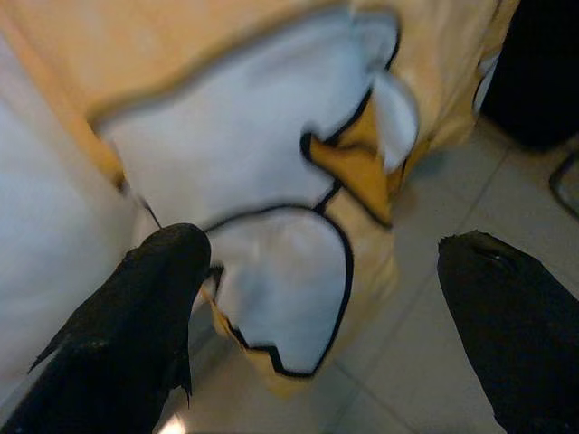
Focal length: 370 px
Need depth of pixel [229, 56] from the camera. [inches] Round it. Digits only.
7

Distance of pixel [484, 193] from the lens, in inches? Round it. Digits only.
36

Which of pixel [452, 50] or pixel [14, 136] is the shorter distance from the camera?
pixel [14, 136]

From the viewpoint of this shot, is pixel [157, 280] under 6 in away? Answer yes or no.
Yes.

